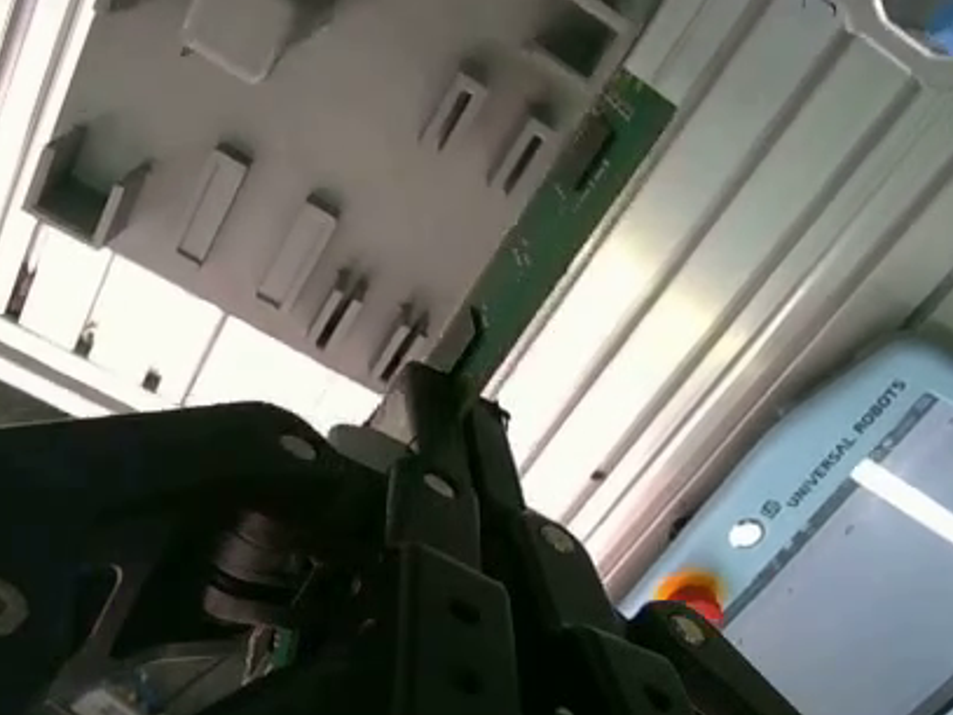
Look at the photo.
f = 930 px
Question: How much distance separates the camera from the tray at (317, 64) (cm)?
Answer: 40.7 centimeters.

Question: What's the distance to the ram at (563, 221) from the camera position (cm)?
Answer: 16.8 centimeters.

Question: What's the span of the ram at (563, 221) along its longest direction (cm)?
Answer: 5.1 centimeters.

